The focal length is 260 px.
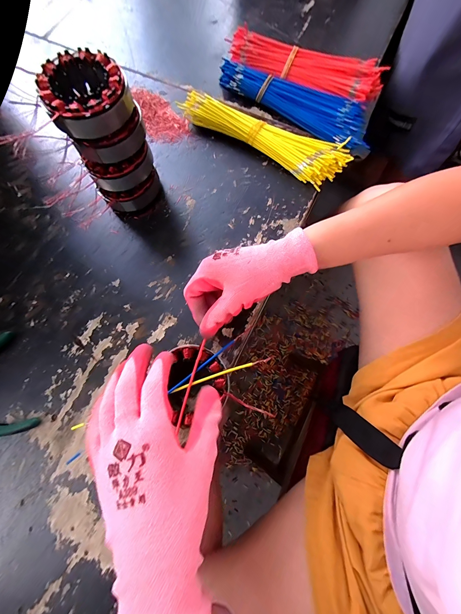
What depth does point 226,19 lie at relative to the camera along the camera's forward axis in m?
0.50

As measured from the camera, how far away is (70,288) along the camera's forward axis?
36.7cm

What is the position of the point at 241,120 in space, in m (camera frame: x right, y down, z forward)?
(0.017, -0.284, 0.400)

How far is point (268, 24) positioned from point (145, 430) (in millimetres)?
707

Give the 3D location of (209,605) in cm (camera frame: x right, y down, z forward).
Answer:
(-1.3, 17.9, 15.7)

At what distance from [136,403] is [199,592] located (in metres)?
0.12

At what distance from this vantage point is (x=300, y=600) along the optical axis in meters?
0.34

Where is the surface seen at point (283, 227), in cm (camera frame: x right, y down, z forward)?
(7.6, -11.4, 37.7)

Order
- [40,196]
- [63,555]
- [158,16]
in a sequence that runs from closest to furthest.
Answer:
[63,555] < [40,196] < [158,16]

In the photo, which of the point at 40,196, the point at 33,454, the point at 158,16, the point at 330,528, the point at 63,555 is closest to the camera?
the point at 63,555

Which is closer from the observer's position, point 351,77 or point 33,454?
point 33,454

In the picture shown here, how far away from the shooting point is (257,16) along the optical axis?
50.1cm

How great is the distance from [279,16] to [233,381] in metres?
0.87

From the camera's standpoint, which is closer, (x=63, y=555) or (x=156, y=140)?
(x=63, y=555)

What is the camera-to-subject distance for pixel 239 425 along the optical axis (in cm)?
82.3

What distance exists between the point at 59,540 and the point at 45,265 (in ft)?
1.10

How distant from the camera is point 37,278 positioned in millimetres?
374

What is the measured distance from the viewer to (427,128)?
481 mm

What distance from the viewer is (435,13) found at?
0.38 metres

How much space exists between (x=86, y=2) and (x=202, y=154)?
0.52m

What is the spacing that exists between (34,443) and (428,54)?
2.566 feet

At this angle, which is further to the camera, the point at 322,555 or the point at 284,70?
the point at 284,70

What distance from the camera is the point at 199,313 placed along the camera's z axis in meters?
0.29
